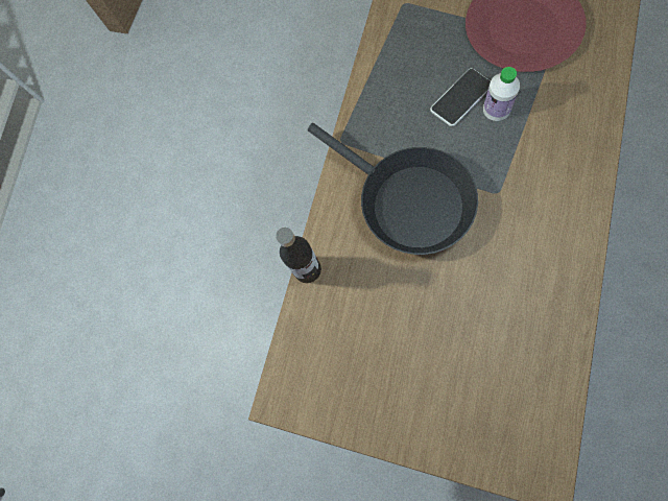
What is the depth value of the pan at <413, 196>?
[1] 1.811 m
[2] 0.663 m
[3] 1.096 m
[3]
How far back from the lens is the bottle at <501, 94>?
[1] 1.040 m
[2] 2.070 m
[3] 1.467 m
[1]
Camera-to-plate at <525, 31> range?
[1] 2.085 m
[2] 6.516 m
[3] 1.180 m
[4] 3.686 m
[3]
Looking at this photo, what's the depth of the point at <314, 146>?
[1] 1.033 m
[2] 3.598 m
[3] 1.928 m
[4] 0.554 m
[3]
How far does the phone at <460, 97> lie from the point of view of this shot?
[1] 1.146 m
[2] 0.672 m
[1]
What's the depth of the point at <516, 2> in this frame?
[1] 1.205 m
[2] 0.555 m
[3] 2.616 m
[1]
